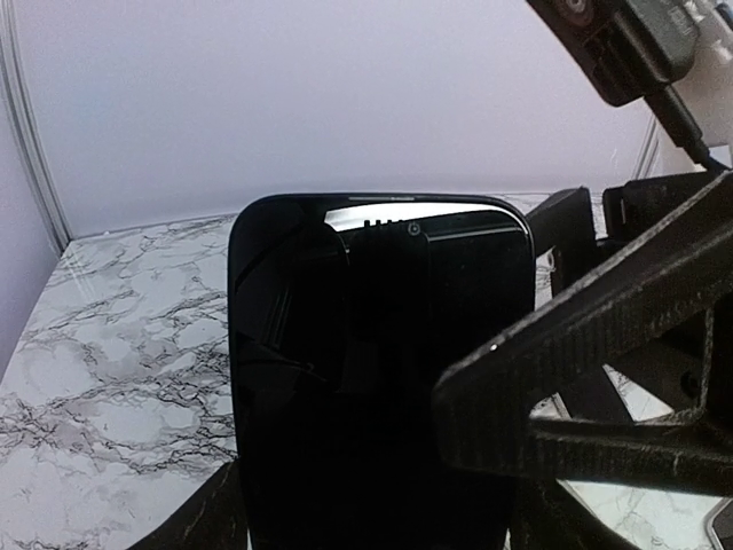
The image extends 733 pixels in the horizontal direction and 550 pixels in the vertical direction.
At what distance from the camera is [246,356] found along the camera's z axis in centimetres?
8.9

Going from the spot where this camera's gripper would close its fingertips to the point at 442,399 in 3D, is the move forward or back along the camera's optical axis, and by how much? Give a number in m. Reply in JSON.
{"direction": "back", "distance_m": 0.032}

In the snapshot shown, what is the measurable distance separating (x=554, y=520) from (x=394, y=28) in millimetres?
587

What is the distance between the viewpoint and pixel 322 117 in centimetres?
54.1

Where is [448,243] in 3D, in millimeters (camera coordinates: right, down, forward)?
(16, -9, 84)

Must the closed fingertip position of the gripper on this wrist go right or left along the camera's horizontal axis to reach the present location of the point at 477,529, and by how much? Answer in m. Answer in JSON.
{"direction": "right", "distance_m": 0.027}

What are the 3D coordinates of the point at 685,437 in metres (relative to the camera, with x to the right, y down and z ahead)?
(0.063, 0.031, 0.056)

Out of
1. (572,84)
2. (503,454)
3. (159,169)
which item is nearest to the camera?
(503,454)

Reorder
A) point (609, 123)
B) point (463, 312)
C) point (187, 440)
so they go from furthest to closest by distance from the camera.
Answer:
point (609, 123) → point (187, 440) → point (463, 312)

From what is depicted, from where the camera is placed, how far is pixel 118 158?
1.598 ft

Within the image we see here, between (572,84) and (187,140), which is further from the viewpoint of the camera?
(572,84)

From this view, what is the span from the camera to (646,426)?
6.0cm

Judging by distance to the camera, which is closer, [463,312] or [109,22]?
[463,312]

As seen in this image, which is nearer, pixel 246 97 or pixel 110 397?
pixel 110 397

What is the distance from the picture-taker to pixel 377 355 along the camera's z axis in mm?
88

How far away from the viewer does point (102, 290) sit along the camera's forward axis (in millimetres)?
421

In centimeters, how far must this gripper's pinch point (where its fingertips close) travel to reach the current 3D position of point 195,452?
25.6

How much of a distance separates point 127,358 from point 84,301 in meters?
0.138

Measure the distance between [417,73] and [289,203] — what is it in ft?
1.780

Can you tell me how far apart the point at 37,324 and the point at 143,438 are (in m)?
0.256

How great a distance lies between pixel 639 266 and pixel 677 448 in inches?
1.47

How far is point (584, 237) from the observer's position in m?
0.121

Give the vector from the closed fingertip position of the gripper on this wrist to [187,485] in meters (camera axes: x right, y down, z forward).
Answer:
(-0.150, 0.108, 0.163)

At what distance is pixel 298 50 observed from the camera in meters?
0.470

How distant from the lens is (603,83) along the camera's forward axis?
0.092 m

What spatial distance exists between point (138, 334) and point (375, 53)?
48.6 cm

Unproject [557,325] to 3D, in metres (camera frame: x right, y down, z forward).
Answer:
(0.029, 0.007, 0.056)
